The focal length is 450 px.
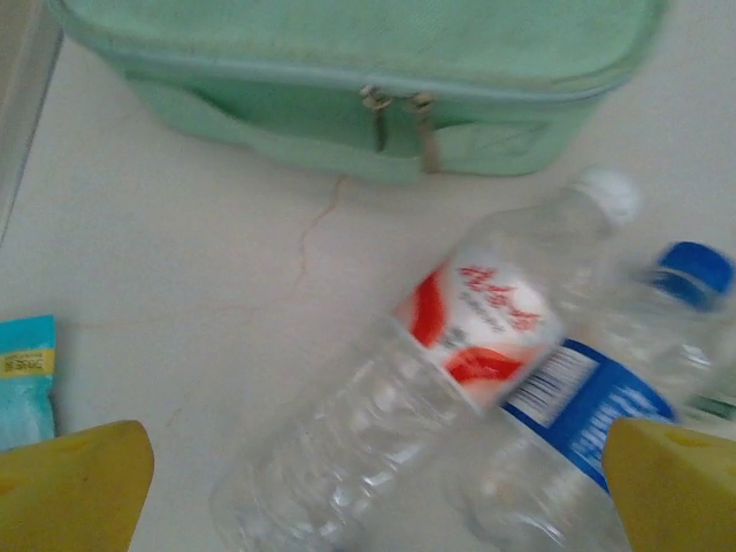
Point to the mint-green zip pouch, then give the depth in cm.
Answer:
[345,69], 17.1 cm

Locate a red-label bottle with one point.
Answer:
(460, 345)

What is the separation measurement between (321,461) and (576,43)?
211 mm

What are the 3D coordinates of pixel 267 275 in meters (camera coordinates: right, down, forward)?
(-0.056, 0.000, 0.249)

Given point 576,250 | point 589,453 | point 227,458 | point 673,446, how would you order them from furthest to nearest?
point 227,458 → point 576,250 → point 589,453 → point 673,446

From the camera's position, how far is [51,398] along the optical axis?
0.245m

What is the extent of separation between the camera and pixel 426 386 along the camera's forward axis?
0.594 ft

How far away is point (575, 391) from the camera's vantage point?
176mm

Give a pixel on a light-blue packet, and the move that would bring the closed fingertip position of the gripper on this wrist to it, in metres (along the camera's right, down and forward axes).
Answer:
(23, 374), offset (-0.184, 0.017, 0.143)

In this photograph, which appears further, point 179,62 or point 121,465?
point 179,62

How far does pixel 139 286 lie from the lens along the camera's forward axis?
25.4 centimetres

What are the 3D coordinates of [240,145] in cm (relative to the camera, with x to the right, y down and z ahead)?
(-7.4, -7.6, 26.3)

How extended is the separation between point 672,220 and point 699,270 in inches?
2.13

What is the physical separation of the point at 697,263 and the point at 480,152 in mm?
107

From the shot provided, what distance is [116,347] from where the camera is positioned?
24.9cm

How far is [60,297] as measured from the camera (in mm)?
256

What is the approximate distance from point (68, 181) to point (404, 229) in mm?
204

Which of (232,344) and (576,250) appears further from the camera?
(232,344)

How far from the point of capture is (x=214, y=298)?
0.817 ft

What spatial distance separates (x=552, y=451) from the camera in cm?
17.6
